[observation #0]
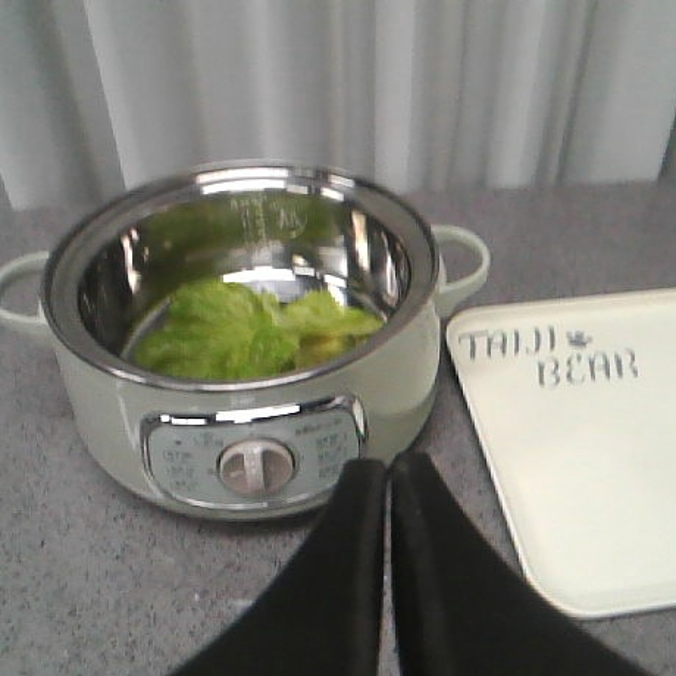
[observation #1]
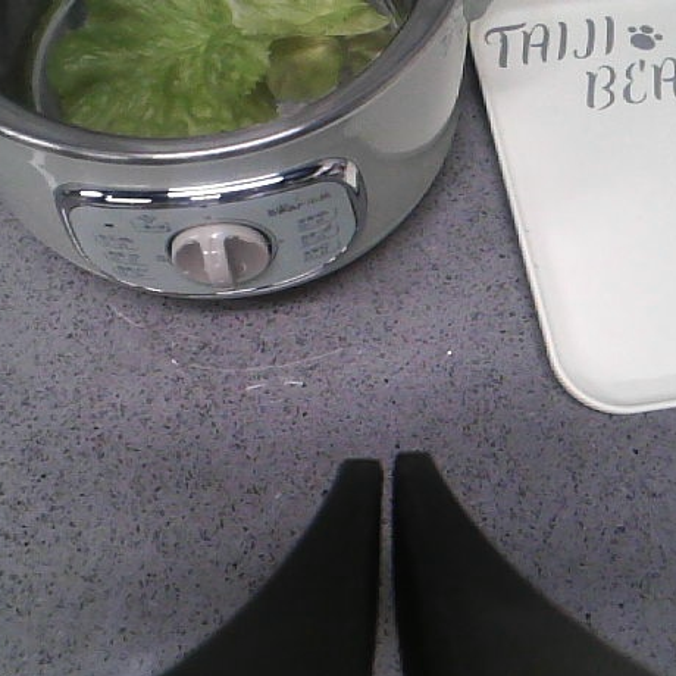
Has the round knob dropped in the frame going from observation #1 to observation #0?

yes

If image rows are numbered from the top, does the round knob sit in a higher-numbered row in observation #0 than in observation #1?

yes

